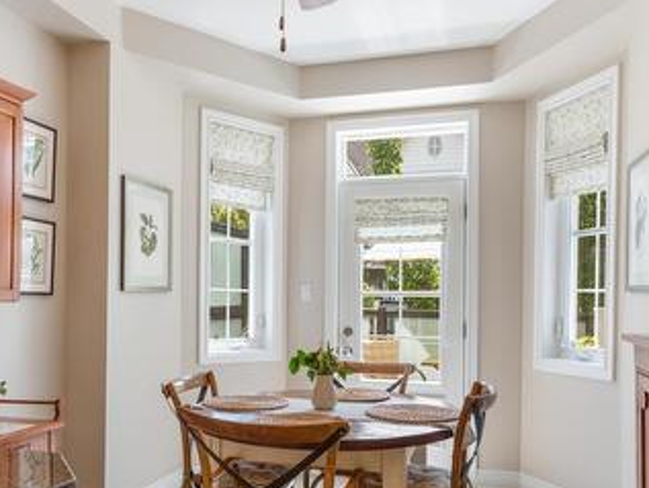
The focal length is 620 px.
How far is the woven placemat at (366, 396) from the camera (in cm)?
286.7
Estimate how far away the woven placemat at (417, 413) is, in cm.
245.3
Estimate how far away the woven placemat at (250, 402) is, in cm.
266.9
